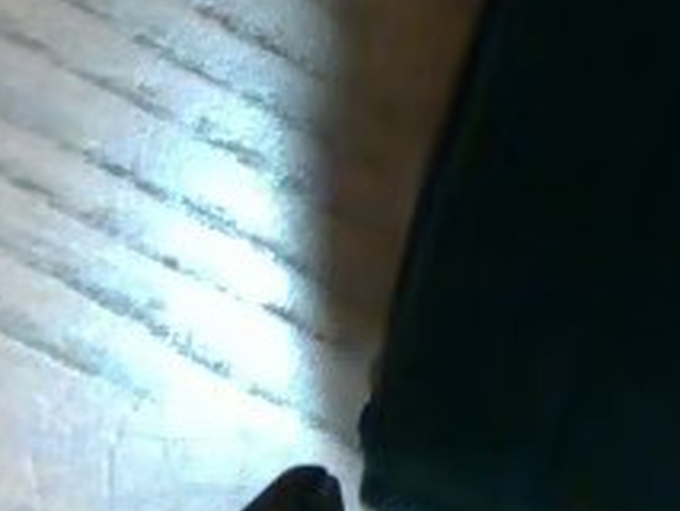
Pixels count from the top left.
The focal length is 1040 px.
what depth is the point at (563, 241) at
A) 0.041 m
B) 0.065 m
C) 0.104 m
D) 0.026 m
C
What is the depth value of the point at (301, 269)?
A) 0.360 m
B) 0.112 m
C) 0.062 m
D) 0.200 m
B
Tell me how far into the scene the point at (375, 426) sits, measured from the camera.
A) 0.037 m
B) 0.116 m
C) 0.054 m
D) 0.079 m
B
What depth would a depth sensor at the camera report for the point at (20, 132)?
A) 0.058 m
B) 0.030 m
C) 0.111 m
D) 0.016 m
C
